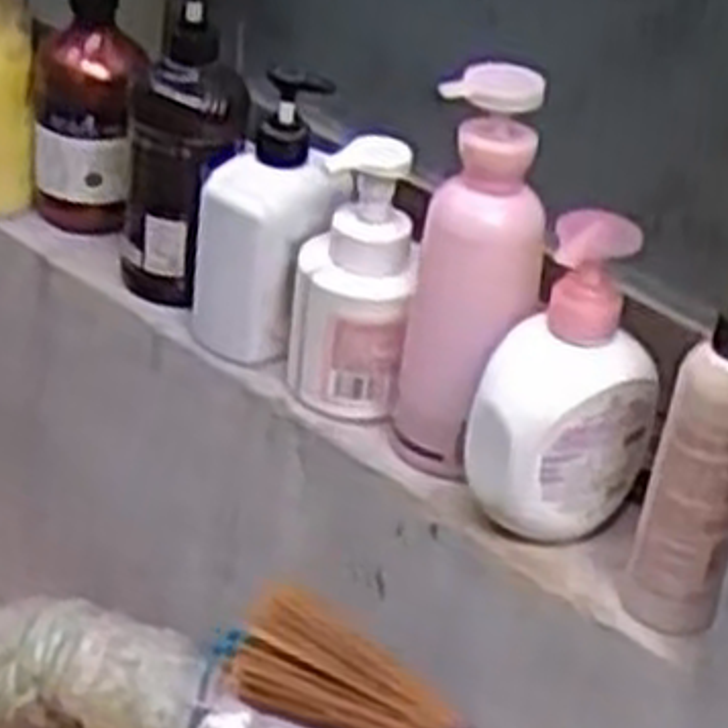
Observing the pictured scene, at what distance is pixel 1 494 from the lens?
1.180 m

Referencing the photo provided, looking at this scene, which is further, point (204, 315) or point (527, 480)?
point (204, 315)

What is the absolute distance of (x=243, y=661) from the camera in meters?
0.947

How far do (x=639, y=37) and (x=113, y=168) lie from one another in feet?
1.221

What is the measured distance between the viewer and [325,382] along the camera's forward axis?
3.031 feet

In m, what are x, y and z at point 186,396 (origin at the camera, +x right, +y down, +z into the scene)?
(-0.107, 0.019, 0.997)

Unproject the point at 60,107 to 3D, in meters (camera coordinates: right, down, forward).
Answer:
(-0.195, -0.165, 1.048)

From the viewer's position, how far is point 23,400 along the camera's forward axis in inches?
43.68

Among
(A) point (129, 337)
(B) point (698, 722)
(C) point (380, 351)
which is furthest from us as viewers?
(A) point (129, 337)

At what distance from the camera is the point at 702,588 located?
0.795 metres

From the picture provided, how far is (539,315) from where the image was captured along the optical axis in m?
0.837

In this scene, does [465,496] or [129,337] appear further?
[129,337]

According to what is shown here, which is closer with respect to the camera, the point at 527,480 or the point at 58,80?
the point at 527,480

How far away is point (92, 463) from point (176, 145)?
236 millimetres

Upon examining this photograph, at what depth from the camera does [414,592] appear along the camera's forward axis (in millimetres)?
913

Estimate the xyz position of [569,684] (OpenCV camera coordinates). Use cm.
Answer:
(10.9, 16.9, 86.9)

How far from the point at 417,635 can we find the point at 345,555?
0.061 meters

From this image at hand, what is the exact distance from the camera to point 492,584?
2.883 feet

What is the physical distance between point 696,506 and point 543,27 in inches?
11.29

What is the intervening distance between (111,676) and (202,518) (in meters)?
0.106

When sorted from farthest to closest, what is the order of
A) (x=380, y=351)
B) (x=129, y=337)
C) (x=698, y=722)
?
1. (x=129, y=337)
2. (x=380, y=351)
3. (x=698, y=722)

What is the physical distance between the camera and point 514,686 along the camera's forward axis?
0.890m

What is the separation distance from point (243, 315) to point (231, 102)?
0.422 ft
